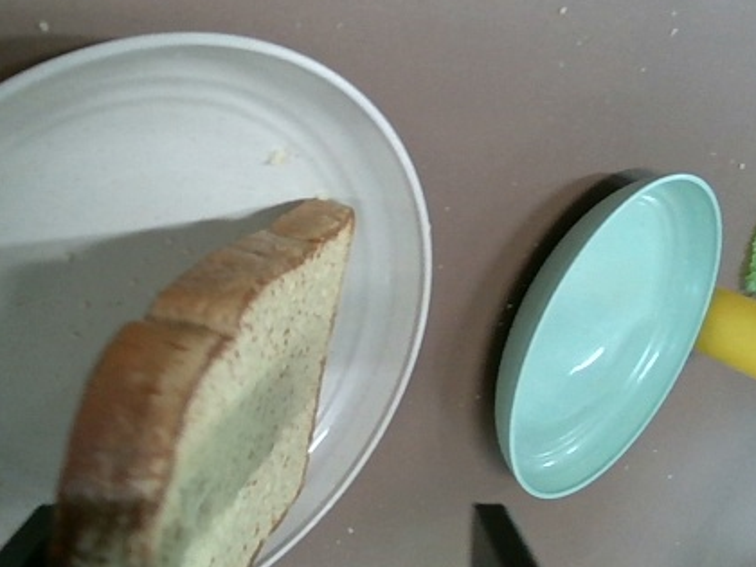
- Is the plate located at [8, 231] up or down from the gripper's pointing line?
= up
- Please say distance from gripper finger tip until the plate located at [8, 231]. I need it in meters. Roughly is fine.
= 0.10
